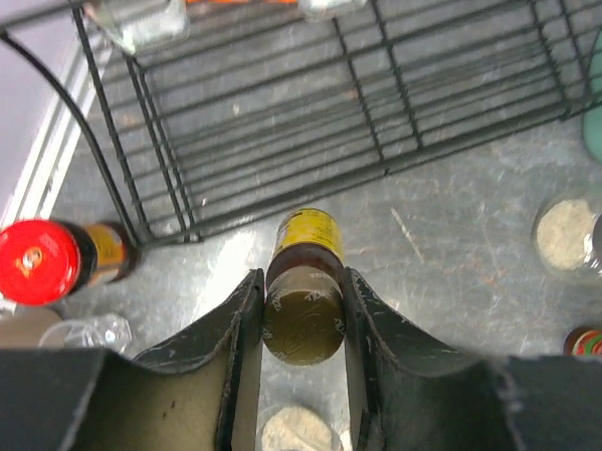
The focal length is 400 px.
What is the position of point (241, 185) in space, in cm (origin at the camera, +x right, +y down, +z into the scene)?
(-6.4, -4.4, 43.0)

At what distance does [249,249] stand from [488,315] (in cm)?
27.5

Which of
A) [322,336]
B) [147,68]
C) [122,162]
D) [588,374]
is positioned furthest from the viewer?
[147,68]

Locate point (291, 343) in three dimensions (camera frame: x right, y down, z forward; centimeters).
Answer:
(-0.3, 3.9, 13.1)

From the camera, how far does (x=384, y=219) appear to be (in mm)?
431

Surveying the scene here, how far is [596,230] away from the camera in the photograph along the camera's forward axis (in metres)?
0.340

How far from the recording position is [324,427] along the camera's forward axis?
1.312 ft

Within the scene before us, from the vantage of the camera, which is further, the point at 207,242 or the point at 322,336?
the point at 207,242

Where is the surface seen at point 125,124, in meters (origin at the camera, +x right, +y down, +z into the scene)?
(-0.191, -0.110, 0.431)

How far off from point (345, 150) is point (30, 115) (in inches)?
14.45

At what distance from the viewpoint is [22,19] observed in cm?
18.5

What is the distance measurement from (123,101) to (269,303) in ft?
1.326

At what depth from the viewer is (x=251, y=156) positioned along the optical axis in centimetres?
43.0

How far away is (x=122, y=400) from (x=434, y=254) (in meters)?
0.432

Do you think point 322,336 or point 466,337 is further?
point 466,337

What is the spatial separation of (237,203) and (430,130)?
225 mm

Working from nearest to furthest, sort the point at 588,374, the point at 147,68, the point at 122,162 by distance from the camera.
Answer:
the point at 588,374 → the point at 122,162 → the point at 147,68

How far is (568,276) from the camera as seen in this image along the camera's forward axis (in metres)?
0.432

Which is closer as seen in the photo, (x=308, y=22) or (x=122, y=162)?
(x=122, y=162)

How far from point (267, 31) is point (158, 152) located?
0.577ft

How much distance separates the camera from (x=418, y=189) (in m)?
0.431

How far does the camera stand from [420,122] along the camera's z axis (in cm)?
43.0

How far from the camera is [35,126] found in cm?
47.4
